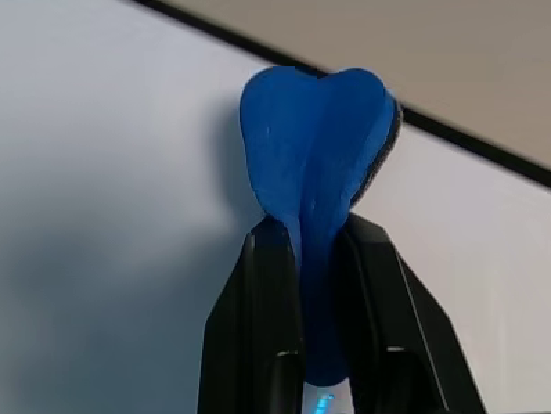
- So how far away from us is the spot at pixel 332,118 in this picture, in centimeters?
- roughly 13.5cm
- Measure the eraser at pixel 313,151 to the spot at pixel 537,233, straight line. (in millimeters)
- roughly 92mm
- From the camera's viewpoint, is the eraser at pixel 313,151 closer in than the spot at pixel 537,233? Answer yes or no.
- yes
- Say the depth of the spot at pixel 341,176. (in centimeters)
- roughly 12.7cm
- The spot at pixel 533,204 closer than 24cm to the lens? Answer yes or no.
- yes
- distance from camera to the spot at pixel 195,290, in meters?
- roughly 0.185m
